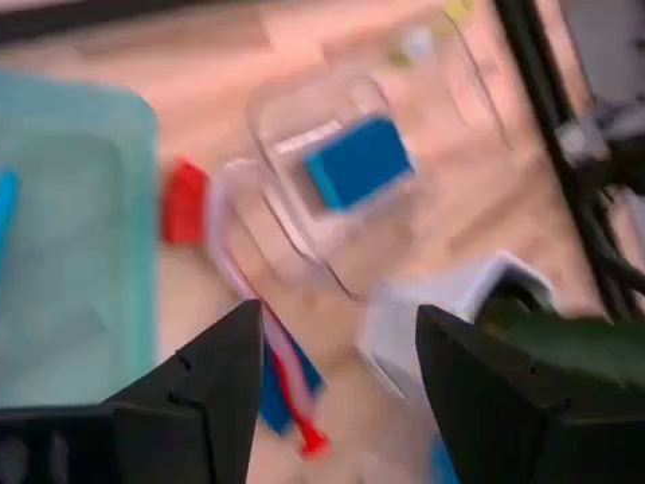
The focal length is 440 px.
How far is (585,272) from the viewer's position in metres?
0.760

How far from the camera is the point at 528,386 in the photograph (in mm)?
67

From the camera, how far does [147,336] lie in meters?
0.342

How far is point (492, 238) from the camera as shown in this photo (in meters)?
0.626

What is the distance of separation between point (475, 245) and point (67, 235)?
0.491 meters

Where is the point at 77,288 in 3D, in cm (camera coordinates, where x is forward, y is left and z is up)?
(31.8, 18.4, -3.5)

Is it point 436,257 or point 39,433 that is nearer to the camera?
point 39,433

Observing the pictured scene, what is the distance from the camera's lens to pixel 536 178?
712 mm

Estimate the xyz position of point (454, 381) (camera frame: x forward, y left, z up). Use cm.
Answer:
(8.6, -2.6, -2.7)

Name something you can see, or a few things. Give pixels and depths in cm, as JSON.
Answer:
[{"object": "blue sponge", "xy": [358, 160], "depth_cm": 47.3}]

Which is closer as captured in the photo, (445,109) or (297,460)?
(297,460)

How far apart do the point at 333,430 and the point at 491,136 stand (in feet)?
1.587

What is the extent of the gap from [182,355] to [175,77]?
1.240 ft

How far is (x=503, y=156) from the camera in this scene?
676 millimetres

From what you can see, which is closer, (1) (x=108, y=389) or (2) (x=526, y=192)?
(1) (x=108, y=389)

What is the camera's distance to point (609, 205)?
2.346 ft

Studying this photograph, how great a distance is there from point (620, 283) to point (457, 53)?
46.1 cm

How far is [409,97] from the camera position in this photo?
0.578 meters
